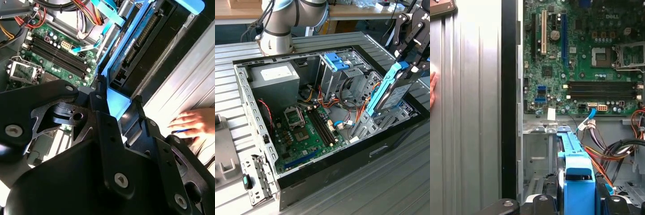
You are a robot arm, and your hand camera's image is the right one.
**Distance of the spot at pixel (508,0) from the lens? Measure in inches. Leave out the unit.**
10.6

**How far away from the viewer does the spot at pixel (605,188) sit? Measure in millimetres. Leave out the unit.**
127

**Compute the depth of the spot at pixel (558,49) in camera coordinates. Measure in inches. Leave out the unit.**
16.5

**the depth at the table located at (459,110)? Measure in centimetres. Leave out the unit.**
45.7

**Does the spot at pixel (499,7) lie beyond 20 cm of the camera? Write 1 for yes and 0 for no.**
1

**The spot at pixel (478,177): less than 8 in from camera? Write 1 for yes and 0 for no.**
0

